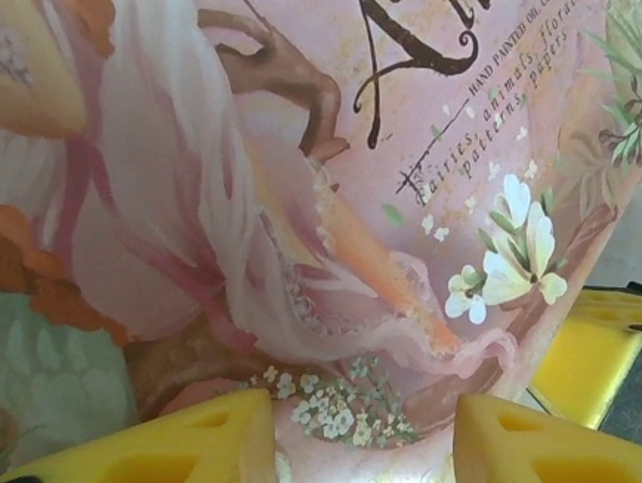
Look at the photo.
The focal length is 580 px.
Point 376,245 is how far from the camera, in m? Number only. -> 0.109
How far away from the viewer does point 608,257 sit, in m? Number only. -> 0.292
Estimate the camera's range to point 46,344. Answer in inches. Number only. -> 3.2
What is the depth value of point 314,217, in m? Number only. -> 0.101
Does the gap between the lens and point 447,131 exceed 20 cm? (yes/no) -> no
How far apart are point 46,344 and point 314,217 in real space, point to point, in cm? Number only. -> 4.5
